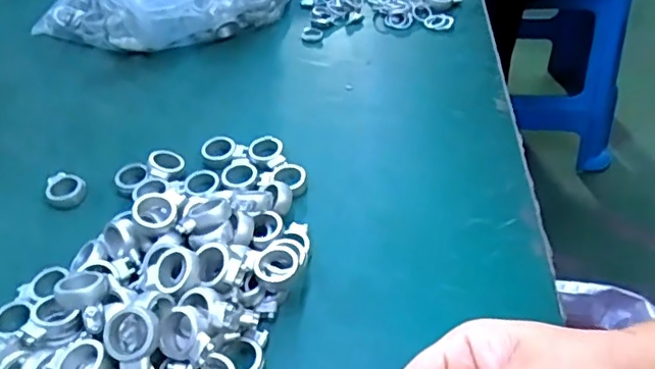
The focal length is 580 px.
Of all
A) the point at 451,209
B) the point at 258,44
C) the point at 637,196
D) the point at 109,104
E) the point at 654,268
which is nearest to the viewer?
the point at 451,209

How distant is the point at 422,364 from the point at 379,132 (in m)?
0.238

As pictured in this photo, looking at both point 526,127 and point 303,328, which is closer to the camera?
point 303,328

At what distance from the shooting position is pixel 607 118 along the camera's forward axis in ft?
4.472

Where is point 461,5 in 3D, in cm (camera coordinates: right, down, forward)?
(13.1, -17.5, 56.8)

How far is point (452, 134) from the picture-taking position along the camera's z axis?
1.480 ft

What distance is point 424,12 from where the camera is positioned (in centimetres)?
56.6

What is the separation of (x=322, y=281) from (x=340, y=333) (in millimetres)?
37

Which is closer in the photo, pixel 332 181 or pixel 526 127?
pixel 332 181

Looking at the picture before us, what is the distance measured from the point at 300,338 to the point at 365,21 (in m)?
0.349

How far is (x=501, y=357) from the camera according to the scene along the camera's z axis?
9.88 inches

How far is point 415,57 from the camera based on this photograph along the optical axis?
52.7cm

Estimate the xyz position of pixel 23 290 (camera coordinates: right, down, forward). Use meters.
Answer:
(-0.188, 0.065, 0.361)

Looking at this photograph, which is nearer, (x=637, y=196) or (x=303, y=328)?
(x=303, y=328)

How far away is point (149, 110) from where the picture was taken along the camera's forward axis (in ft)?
1.648

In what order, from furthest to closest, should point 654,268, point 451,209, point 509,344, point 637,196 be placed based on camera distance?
point 637,196, point 654,268, point 451,209, point 509,344

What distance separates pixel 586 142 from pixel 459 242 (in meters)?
1.137

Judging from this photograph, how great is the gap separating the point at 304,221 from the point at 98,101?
23.9cm

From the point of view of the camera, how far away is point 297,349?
1.072ft

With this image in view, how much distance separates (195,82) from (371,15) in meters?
0.185

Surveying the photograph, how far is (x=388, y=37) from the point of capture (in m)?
0.551

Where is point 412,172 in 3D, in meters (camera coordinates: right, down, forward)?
(0.063, -0.009, 0.428)

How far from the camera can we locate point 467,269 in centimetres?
36.1
